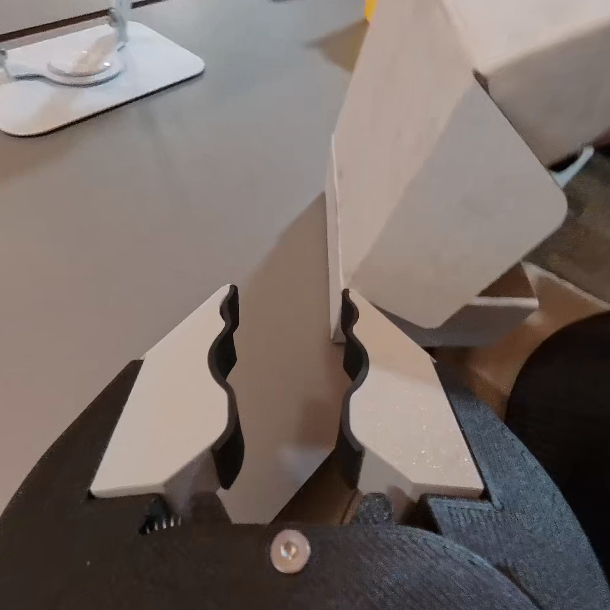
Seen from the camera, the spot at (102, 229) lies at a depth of 26 centimeters.
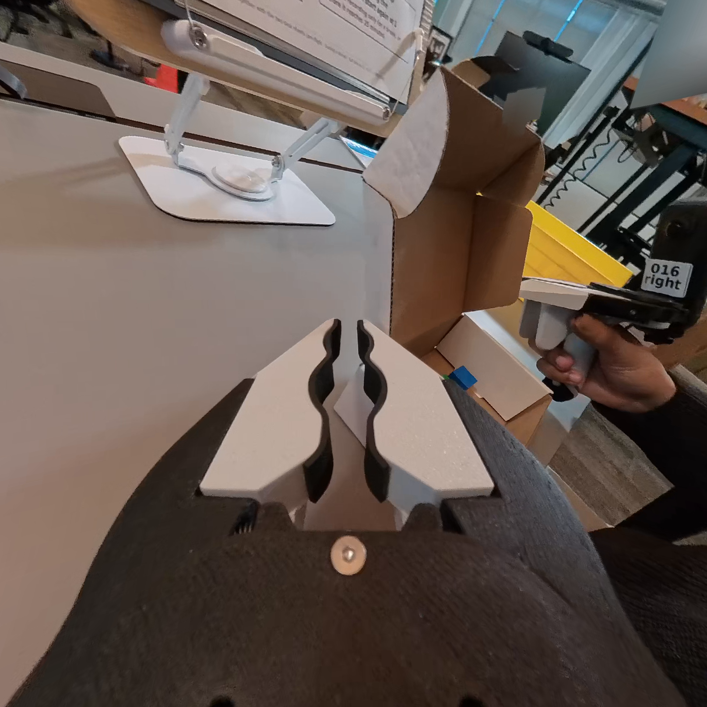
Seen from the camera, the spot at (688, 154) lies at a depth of 120 centimeters.
